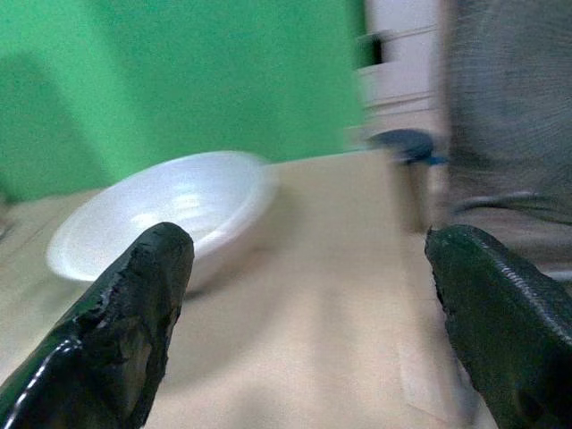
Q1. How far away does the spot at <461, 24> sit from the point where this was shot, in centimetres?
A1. 45.6 centimetres

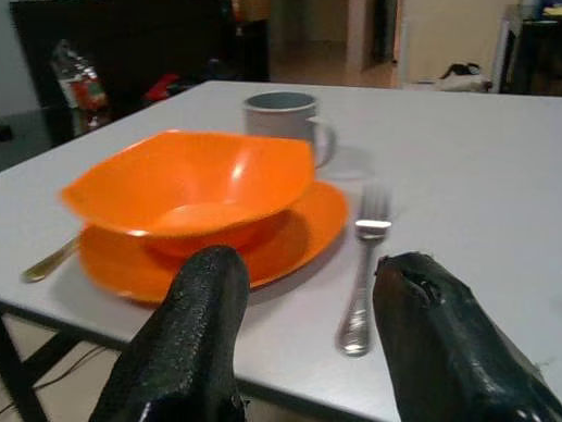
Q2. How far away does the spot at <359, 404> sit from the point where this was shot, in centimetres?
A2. 24.2 centimetres

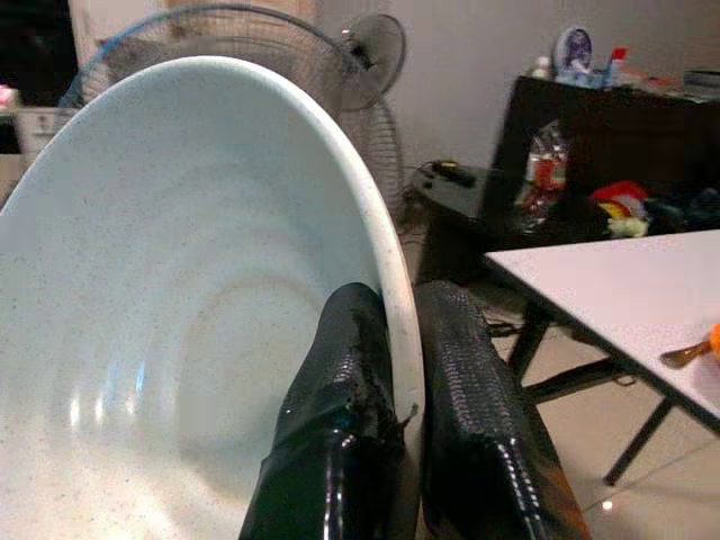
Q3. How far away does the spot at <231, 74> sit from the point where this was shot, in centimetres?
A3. 9.8 centimetres

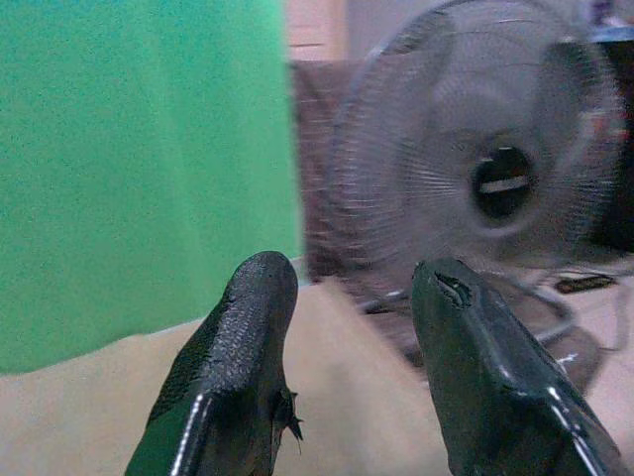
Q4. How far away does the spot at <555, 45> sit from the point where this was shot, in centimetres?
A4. 50.2 centimetres

